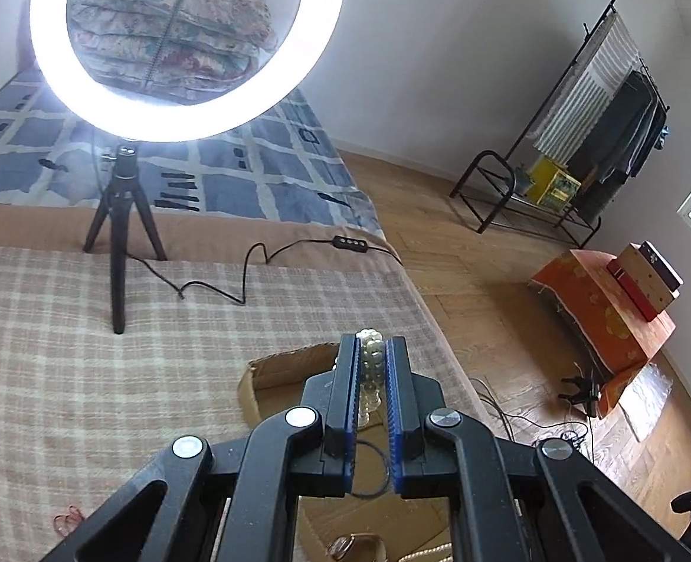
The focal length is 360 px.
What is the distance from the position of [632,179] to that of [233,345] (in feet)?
10.844

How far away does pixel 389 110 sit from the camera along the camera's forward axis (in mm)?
1702

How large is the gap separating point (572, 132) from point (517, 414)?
1.604m

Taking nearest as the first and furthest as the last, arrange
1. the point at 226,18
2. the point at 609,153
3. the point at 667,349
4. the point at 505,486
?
the point at 505,486 < the point at 226,18 < the point at 609,153 < the point at 667,349

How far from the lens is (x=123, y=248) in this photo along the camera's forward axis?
0.333 m

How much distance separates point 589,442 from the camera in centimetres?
104.6

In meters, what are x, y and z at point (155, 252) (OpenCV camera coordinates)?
(-0.253, -0.034, 0.438)

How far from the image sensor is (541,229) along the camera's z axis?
2.452 metres

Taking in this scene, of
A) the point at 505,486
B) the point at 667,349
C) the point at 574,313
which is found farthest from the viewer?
the point at 667,349

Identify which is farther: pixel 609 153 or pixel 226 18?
pixel 609 153

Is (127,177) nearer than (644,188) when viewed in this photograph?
Yes

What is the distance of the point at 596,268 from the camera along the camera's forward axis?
58.81 inches

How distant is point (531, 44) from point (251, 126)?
5.643 ft

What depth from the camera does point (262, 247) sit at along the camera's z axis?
0.557 metres

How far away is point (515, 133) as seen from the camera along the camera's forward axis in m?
2.059

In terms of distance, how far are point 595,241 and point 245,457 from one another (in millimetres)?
3408

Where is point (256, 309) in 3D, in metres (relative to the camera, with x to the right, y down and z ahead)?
(-0.118, 0.038, 0.472)

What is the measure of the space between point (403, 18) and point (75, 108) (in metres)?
1.575

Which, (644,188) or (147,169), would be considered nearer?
(147,169)

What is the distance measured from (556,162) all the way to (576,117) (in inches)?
13.38

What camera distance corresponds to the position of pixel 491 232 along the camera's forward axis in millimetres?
1948

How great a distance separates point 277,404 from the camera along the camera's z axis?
0.383 metres

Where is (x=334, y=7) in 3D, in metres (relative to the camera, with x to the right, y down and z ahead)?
(-0.012, -0.209, 0.223)
